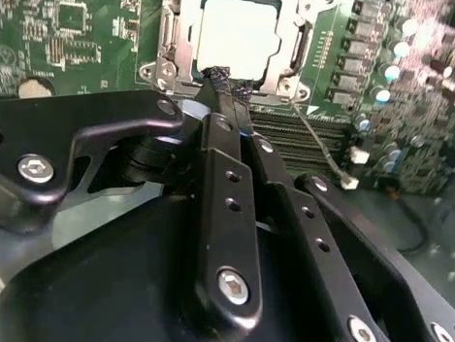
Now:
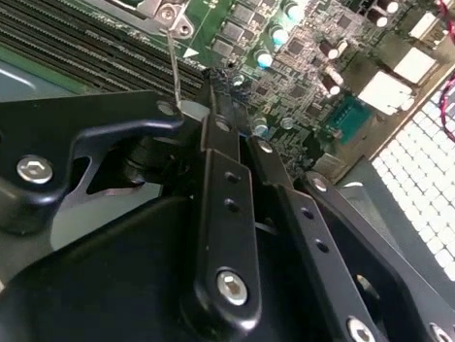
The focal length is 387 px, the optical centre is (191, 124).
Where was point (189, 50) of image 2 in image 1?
[310, 107]
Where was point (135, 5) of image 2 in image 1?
[257, 88]
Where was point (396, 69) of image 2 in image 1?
out of view
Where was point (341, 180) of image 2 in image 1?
out of view
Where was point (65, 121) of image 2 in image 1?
on the gripper
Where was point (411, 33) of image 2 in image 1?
out of view
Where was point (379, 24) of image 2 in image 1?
out of view
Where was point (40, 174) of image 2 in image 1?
on the gripper
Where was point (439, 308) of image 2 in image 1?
on the gripper
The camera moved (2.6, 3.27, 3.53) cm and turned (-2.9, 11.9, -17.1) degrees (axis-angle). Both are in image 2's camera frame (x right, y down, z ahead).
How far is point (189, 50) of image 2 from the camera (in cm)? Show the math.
In image 1: (310, 107)
Lens distortion: small
With the camera's turn undone = (310, 107) rotated by (2.9, -11.9, 17.1) degrees = (230, 111)
Disparity in y = 111 - 50 = 61 px
Pixels from centre = 111 - 124 = -13 px
Depth = (focal length * move down - pixels from centre * move ahead) / disparity = (387 * 3.27 - (-13) * 3.53) / 61 = (1265.49 - (-45.89)) / 61 = 1311.38 / 61 = 21.5 cm
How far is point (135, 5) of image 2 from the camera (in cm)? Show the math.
In image 1: (257, 88)
Lens distortion: small
With the camera's turn undone = (257, 88) rotated by (2.9, -11.9, 17.1) degrees = (188, 78)
Disparity in y = 78 - 5 = 73 px
Pixels from centre = 78 - 124 = -46 px
Depth = (focal length * move down - pixels from centre * move ahead) / disparity = (387 * 3.27 - (-46) * 3.53) / 73 = (1265.49 - (-162.38)) / 73 = 1427.87 / 73 = 19.6 cm
